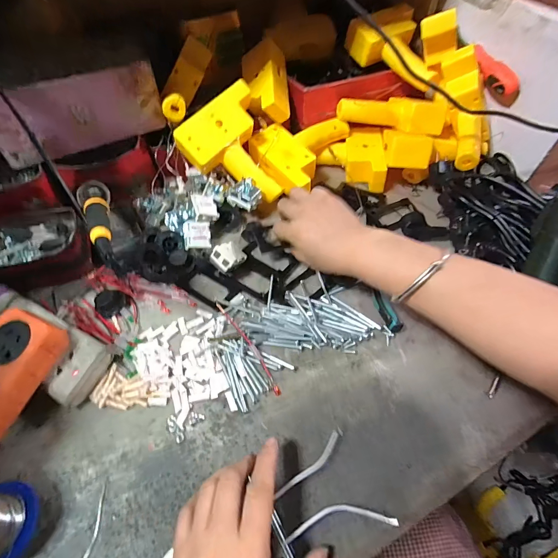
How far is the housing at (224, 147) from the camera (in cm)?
46.7
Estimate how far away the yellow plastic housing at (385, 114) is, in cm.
51.0
